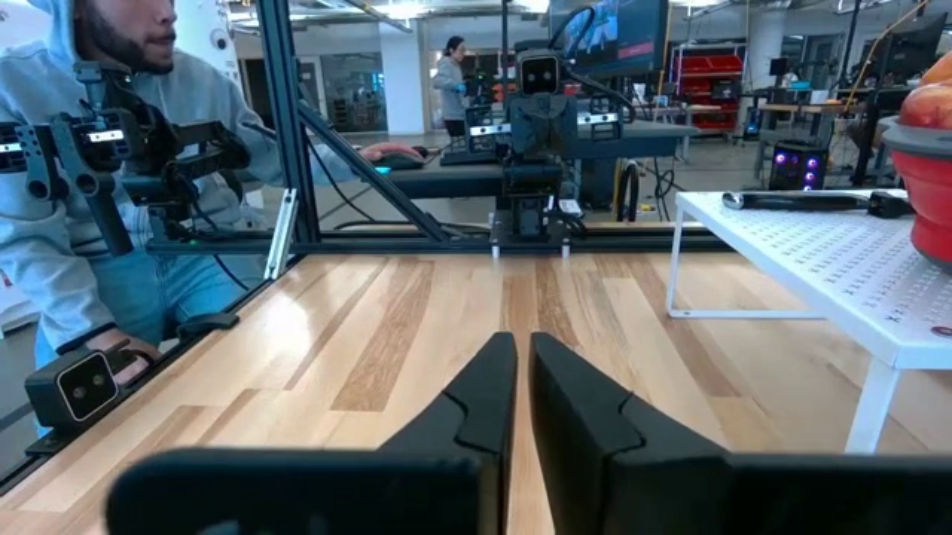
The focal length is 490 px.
| sideways alignment to the red fruit located at column 927, row 106 | 228 millimeters to the right |
| the red fruit located at column 927, row 106 forward separation from the jaw tips along the gripper's pointing direction | 175 millimeters |
| the red fruit located at column 927, row 106 vertical alignment error from the gripper axis, hand camera | 48 millimeters up |
